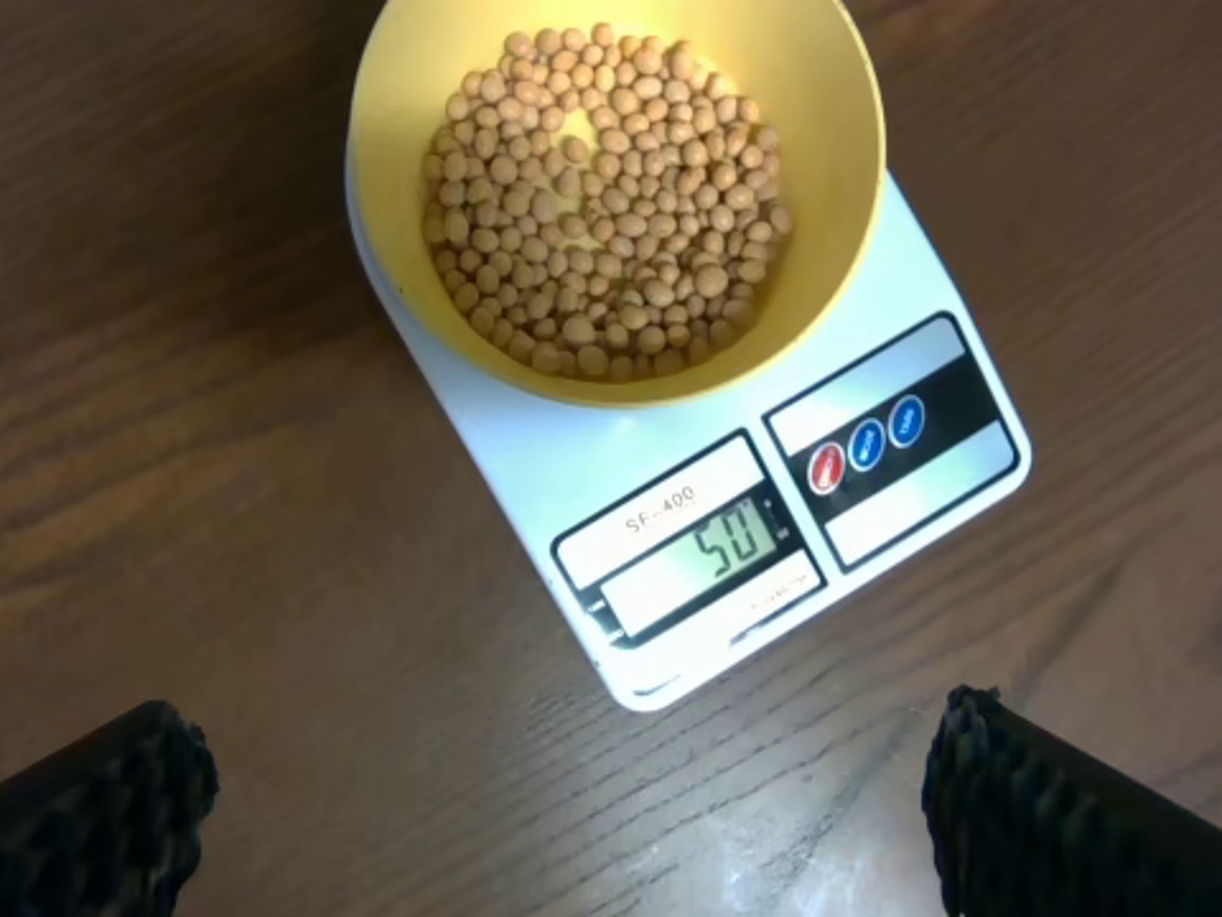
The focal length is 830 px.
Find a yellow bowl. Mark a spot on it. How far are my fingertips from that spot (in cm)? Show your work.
Where the fingertips would meet: pixel (566, 753), depth ≈ 9.5 cm
Yellow bowl: pixel (785, 42), depth ≈ 21.2 cm
Ahead = object depth − fingertip depth = 21.2 − 9.5 = 11.7 cm
Right of the fingertips ≈ 5.5 cm
Down from the fingertips ≈ -14.2 cm
Total distance = √(ahead² + right² + down²) = √(11.7² + 5.5² + (-14.2)²) = 19.2 cm
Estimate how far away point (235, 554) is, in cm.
25.5
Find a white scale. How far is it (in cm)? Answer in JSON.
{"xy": [711, 510], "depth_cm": 24.4}
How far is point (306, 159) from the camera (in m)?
0.261
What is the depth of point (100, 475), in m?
0.253
